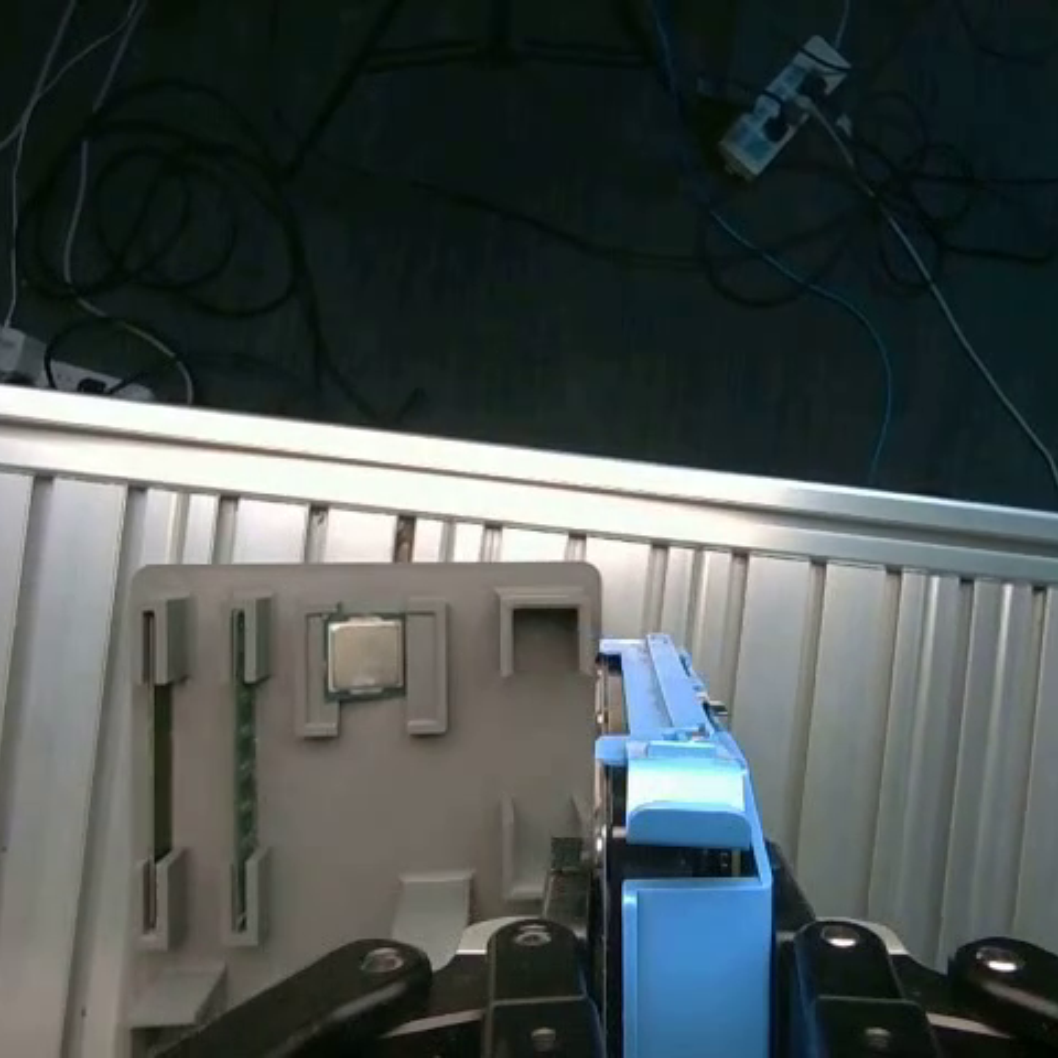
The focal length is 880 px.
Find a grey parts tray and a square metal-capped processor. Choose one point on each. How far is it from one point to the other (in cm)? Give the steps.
Grey parts tray: at (364, 737), depth ≈ 39.0 cm
Square metal-capped processor: at (364, 651), depth ≈ 38.4 cm
Difference across the image ≈ 3.9 cm
Depth difference = 39.0 - 38.4 = 0.6 cm
Distance = √(difference across the image² + depth difference²) = √(3.9² + 0.6²) = 3.9 cm
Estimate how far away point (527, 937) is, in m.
0.110
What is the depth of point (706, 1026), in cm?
11.5
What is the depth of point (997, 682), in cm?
44.3
